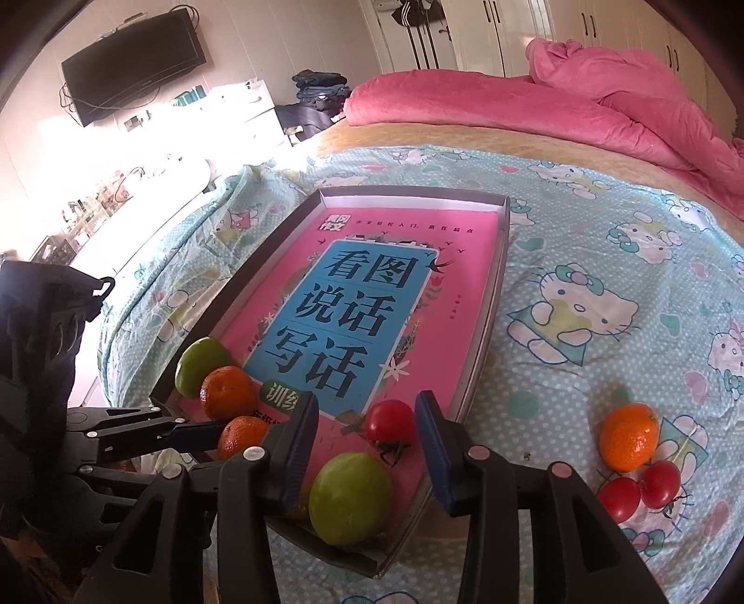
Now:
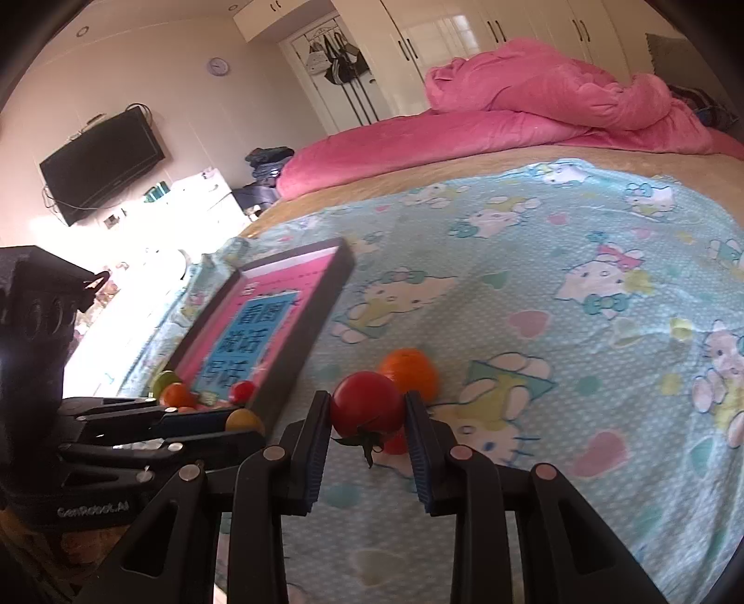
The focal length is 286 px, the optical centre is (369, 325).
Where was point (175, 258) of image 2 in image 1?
[200, 168]
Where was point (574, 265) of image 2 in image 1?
[716, 332]
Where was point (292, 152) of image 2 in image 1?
[345, 81]
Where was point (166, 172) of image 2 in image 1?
[204, 78]
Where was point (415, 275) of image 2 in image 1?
[593, 282]
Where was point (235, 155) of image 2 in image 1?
[282, 73]
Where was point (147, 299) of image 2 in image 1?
[160, 210]
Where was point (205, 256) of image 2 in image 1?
[249, 167]
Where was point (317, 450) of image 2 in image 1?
on the gripper
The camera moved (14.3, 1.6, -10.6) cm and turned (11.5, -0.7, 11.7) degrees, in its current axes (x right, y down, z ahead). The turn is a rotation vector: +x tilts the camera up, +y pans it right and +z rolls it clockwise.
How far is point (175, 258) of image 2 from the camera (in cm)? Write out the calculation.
Same point in image 1: (200, 168)
Lens distortion: too large to triangulate
Depth ≈ 117.0 cm
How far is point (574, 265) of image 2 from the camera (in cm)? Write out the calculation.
Same point in image 1: (716, 332)
Lens distortion: too large to triangulate
Depth ≈ 21.3 cm
